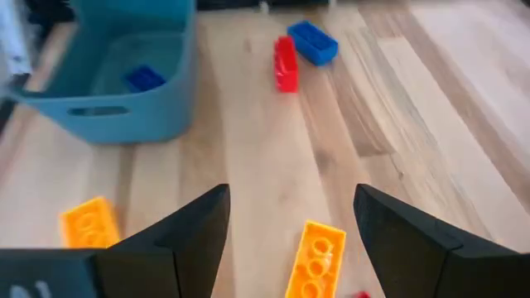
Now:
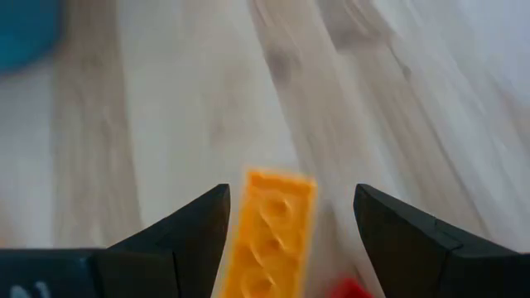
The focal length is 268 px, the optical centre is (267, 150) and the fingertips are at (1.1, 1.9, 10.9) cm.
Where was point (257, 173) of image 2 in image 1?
[310, 224]
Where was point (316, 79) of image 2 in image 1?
[345, 173]
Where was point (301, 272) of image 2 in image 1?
[334, 284]
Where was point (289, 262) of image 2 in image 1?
[328, 278]
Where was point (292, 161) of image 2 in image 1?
[328, 220]
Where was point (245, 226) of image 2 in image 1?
[303, 254]
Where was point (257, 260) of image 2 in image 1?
[310, 275]
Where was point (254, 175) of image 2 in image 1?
[309, 224]
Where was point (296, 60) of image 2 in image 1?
[333, 161]
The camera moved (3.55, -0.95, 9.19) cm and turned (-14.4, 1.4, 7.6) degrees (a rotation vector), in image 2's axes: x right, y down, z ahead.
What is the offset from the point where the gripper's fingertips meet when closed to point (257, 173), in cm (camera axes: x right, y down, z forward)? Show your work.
Match in image 1: (310, 224)
Lens distortion: small
Corrected for the turn = (310, 224) rotated by (14.4, -1.4, -7.6) degrees = (307, 149)
Disparity in x = 307 − 257 = 50 px
Pixels from centre = 307 − 267 = 40 px
Depth = (focal length × move right − pixels from centre × move ahead) ÷ disparity = (268 × 3.55 − 40 × 9.19) ÷ 50 = (951.4 − 367.6) ÷ 50 = 583.8 ÷ 50 = 11.7 cm
Right of the camera = (x − centre x) × depth ÷ focal length = (257 − 267) × 11.7 ÷ 268 = -0.4 cm
Down from the camera = (y − centre y) × depth ÷ focal length = (173 − 150) × 11.7 ÷ 268 = 1.0 cm
Offset = (right, down, depth) − fingertips = (-0.4, 1.0, 11.7) − (1.1, 1.9, 10.9) = (-1.5, -0.9, 0.8) cm
Is that point where the fingertips would close? maybe
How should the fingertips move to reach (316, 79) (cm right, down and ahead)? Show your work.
Match in image 1: (345, 173)
Lens distortion: small
Corrected for the turn = (345, 173) rotated by (14.4, -1.4, -7.6) degrees = (337, 95)
Disparity in x = 337 − 316 = 21 px
Pixels from centre = 337 − 267 = 70 px
Depth = (focal length × move right − pixels from centre × move ahead) ÷ disparity = (268 × 3.55 − 70 × 9.19) ÷ 21 = (951.4 − 643.3) ÷ 21 = 308.1 ÷ 21 = 14.7 cm
Right of the camera = (x − centre x) × depth ÷ focal length = (316 − 267) × 14.7 ÷ 268 = 2.7 cm
Down from the camera = (y − centre y) × depth ÷ focal length = (79 − 150) × 14.7 ÷ 268 = -3.9 cm
Offset = (right, down, depth) − fingertips = (2.7, -3.9, 14.7) − (1.1, 1.9, 10.9) = (1.6, -5.8, 3.8) cm
Is that point where the fingertips would close? no
